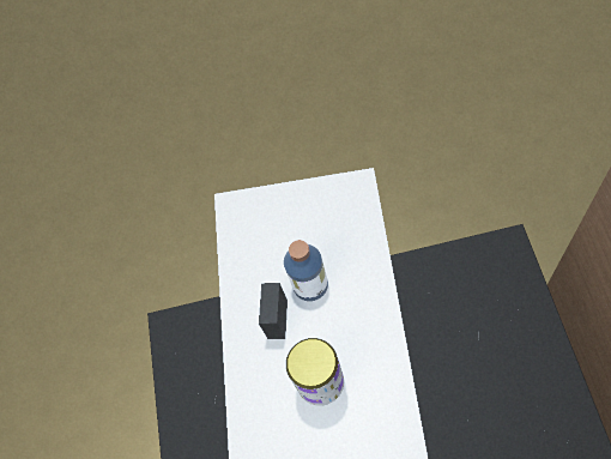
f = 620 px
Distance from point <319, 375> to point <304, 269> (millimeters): 166
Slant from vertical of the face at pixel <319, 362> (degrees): 90
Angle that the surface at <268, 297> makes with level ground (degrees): 0
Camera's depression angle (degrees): 60
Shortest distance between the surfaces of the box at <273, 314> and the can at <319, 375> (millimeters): 55
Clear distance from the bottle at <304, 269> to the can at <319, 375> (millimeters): 100
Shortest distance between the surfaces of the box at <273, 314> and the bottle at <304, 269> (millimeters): 16
